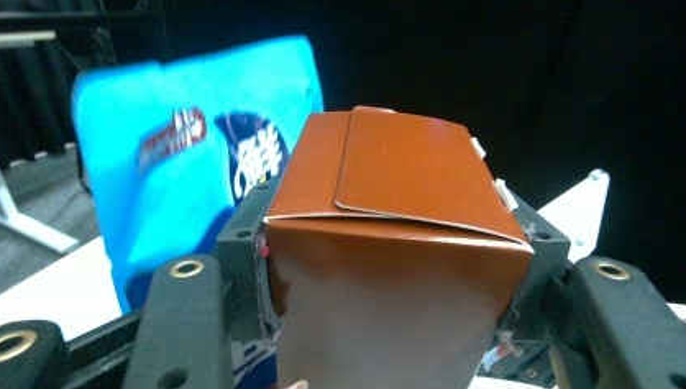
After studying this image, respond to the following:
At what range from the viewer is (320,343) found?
0.286 ft

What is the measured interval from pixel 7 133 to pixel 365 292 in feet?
7.77

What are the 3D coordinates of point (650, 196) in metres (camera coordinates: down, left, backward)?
(0.004, -0.800, -0.919)

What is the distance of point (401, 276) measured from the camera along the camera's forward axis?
0.248 ft

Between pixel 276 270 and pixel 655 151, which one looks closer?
pixel 276 270

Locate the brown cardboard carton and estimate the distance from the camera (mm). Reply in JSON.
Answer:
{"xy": [393, 268], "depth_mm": 75}

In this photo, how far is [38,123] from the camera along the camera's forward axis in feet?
6.03

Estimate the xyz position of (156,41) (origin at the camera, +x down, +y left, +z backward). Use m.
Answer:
(-0.505, 0.616, -1.171)

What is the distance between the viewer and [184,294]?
0.208 ft

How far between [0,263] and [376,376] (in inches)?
64.42

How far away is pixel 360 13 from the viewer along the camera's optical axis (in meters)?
1.02

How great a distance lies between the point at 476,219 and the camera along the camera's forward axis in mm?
75

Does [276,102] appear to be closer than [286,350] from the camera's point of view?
No

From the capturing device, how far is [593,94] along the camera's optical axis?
0.89 m

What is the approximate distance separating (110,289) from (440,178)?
388mm

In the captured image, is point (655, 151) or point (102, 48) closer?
point (655, 151)

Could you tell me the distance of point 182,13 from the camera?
115.8 centimetres

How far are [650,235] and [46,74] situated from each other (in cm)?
257.4
